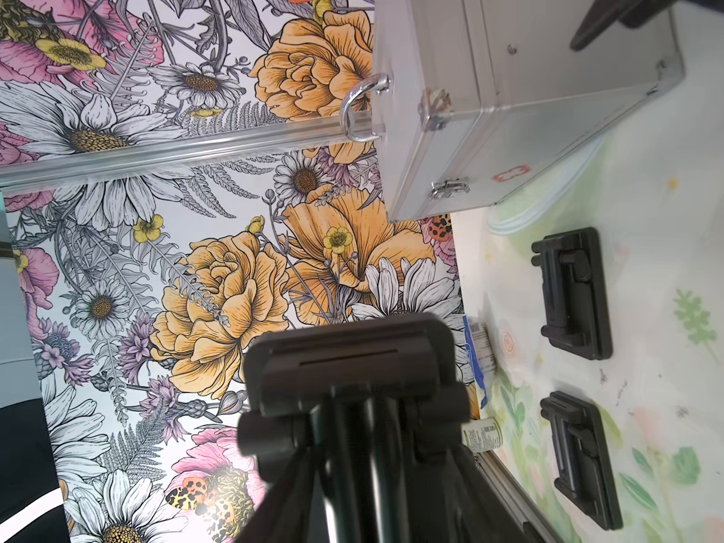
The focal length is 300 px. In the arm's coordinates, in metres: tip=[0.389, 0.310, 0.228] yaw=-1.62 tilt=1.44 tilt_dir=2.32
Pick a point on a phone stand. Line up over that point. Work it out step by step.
Phone stand: at (346, 366)
Going straight down, the gripper lands: right of the image
Gap right in the image ≈ -0.025 m
Gap up in the image ≈ 0.025 m
Image right, in the arm's axes = (cos(yaw), sin(yaw)) = (cos(-1.62), sin(-1.62)) = (-0.049, -0.999)
Image up, in the arm's axes = (-sin(yaw), cos(yaw)) = (0.999, -0.049)
Move = gap right · image right + gap up · image up = -0.025 · (-0.049, -0.999) + 0.025 · (0.999, -0.049) = (0.026, 0.024) m
Target = tip + move = (0.389, 0.310) + (0.026, 0.024) = (0.415, 0.334) m
Length of the move = √(0.026² + 0.024²) = 0.035 m
Lined up before the move (within 0.02 m)? 0.035 ≥ 0.02, so no
